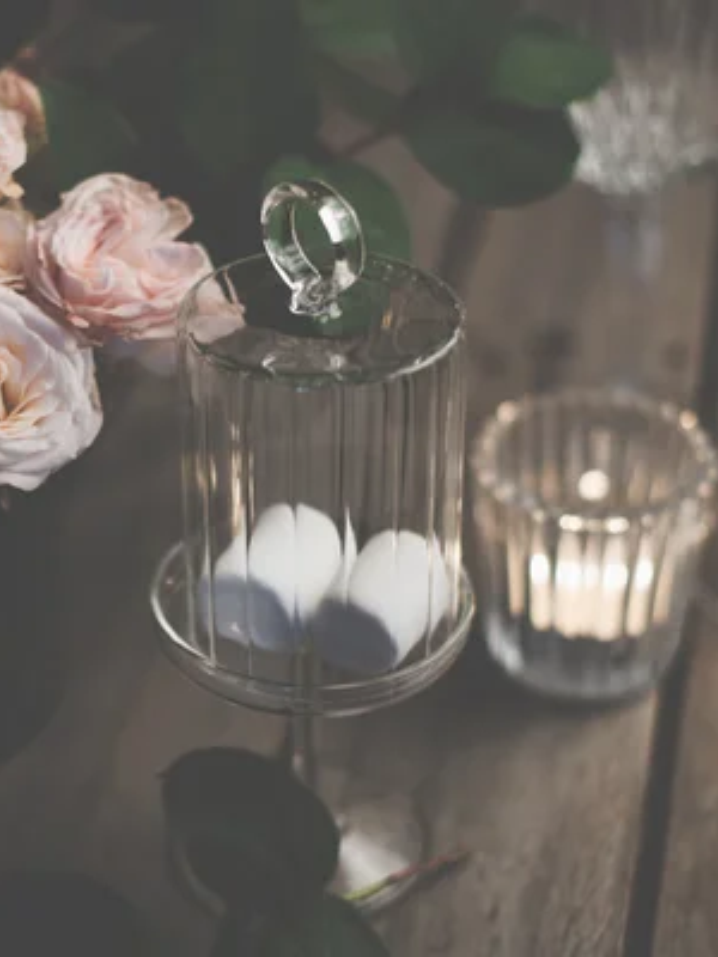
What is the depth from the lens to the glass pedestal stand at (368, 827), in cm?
90.5
